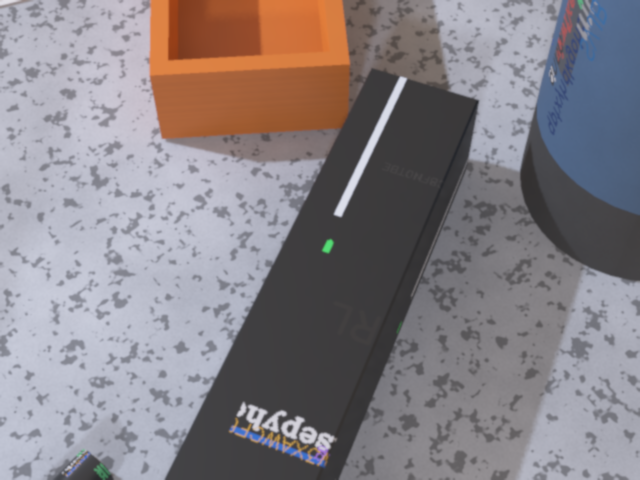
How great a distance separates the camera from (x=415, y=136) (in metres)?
0.381

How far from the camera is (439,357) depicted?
38.2cm

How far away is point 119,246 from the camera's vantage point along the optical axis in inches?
16.05

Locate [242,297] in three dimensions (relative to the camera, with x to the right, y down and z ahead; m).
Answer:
(-0.028, 0.021, 0.395)

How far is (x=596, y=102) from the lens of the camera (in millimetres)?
341

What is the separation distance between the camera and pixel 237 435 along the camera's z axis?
320mm

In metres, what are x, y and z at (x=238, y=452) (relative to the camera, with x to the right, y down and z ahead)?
(-0.024, 0.062, 0.317)

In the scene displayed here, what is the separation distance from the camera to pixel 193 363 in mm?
381

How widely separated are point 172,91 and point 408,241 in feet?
0.379

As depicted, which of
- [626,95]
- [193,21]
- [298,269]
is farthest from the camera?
[193,21]

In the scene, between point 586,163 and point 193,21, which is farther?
point 193,21

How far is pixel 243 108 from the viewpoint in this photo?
422mm

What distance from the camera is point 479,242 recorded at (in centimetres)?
40.9

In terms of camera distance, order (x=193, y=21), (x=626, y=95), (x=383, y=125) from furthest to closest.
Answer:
(x=193, y=21) > (x=383, y=125) > (x=626, y=95)

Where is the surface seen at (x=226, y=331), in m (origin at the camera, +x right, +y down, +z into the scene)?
(-0.033, 0.033, 0.388)

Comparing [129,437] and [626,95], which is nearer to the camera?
[626,95]

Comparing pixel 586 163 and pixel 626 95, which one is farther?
pixel 586 163

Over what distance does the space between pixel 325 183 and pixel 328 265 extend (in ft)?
0.108

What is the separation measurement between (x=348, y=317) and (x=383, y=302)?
12 mm

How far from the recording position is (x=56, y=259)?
0.404 m

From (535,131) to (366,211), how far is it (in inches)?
2.97

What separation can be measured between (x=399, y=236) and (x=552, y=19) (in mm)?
166

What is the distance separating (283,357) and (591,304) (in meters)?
0.126
